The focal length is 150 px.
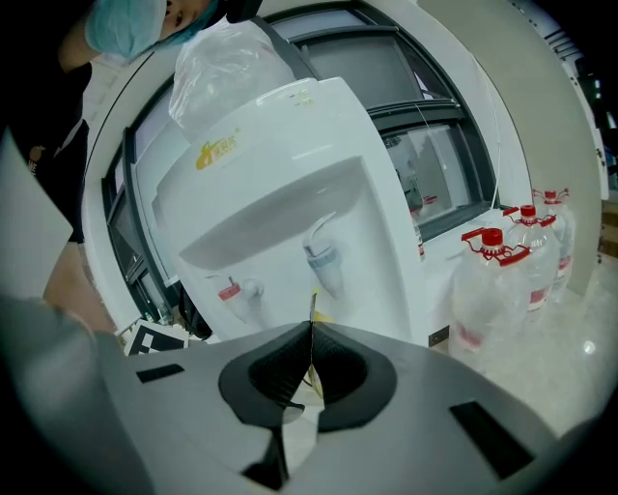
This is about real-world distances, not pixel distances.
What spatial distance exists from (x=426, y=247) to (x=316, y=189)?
0.758 meters

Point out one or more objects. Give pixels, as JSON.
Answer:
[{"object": "sachet", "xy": [313, 307]}, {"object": "white water dispenser", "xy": [289, 163]}]

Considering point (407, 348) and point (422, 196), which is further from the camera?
point (422, 196)

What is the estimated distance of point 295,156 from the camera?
0.128 m

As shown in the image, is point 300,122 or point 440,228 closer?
point 300,122

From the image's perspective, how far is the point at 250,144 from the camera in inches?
5.00

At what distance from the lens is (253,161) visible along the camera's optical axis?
131 millimetres

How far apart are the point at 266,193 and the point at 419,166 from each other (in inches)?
59.45

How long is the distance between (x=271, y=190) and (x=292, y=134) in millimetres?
61

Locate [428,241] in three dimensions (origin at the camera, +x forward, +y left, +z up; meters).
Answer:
(0.660, -0.631, 0.041)

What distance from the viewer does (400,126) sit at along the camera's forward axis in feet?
1.854

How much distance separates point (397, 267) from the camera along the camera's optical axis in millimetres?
150

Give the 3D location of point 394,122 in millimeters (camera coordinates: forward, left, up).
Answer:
(552, -433, 655)

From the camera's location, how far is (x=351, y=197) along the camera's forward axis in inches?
5.79

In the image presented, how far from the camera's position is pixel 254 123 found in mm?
122

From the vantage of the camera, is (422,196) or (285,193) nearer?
(285,193)

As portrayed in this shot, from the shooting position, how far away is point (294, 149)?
0.414 feet

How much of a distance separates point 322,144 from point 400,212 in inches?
4.10
